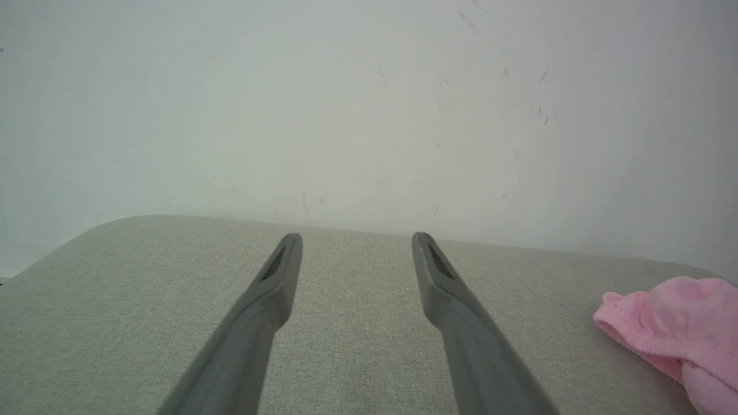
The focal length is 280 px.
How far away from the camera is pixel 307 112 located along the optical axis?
1.627 feet

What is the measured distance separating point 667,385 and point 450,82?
17.83 inches

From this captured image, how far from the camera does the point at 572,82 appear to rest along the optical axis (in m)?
0.468

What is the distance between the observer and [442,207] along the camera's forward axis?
22.67 inches

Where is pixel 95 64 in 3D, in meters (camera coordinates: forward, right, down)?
(0.461, -0.463, -0.236)

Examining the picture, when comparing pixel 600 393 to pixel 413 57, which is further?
pixel 413 57

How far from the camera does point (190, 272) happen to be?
307mm

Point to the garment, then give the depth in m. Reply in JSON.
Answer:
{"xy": [680, 323], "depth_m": 0.218}

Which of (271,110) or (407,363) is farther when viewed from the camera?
(271,110)

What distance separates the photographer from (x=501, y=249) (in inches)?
17.40

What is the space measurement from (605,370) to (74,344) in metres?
0.447

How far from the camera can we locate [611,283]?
0.379 m

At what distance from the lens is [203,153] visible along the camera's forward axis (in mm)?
529

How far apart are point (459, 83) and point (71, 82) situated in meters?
0.675

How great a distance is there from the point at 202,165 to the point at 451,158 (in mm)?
473

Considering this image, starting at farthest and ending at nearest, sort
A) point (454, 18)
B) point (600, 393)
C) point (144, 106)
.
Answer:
point (144, 106), point (454, 18), point (600, 393)

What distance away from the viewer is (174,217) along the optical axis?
1.476 feet

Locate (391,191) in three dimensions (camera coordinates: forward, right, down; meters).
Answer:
(0.561, 0.050, -0.020)
